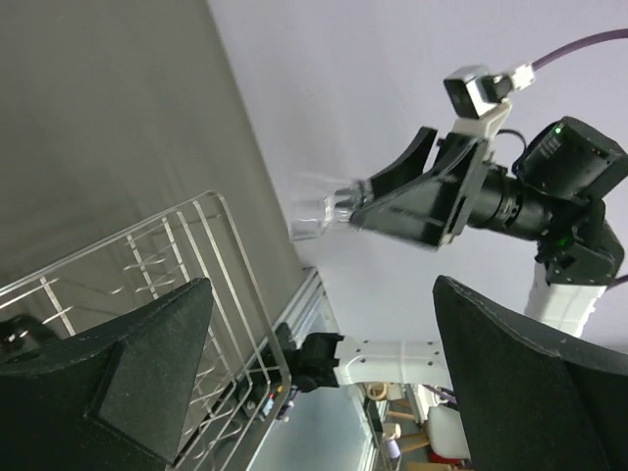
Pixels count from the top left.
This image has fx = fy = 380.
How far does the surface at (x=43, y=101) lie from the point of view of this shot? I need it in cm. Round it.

Its depth is about 40 cm.

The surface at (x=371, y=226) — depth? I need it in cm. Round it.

Depth: 33 cm.

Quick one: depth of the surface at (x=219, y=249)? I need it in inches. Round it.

25 in, roughly.

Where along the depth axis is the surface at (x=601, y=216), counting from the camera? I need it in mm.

Roughly 366 mm from the viewpoint.

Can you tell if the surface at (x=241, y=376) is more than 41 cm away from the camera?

yes

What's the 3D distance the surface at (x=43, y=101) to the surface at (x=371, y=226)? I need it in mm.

That's roughly 373 mm.

